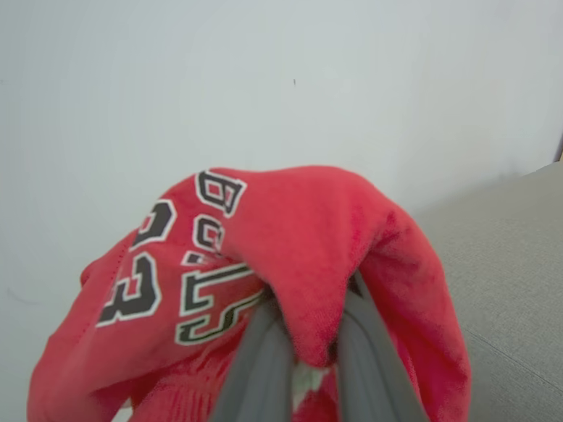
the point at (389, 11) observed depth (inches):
24.5
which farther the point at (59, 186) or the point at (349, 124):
point at (349, 124)
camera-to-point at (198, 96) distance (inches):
19.1
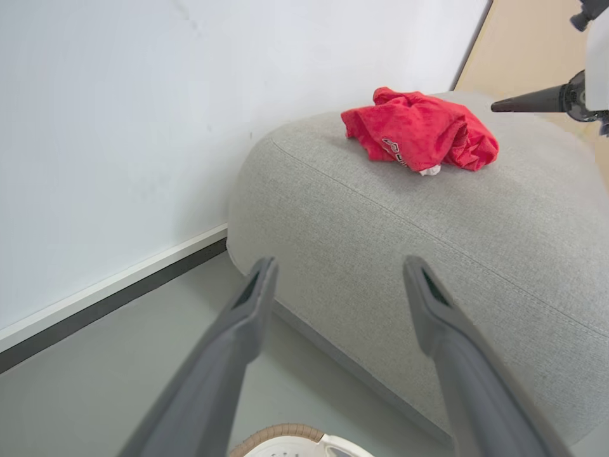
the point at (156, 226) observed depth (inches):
21.4
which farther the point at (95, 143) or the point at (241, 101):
point at (241, 101)
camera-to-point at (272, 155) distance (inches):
17.2
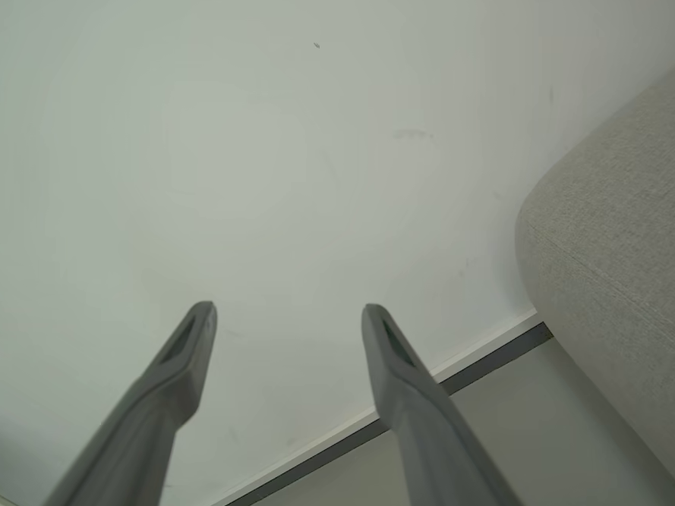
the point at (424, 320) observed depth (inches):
25.9
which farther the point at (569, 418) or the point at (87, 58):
point at (569, 418)
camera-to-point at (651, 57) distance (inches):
20.2
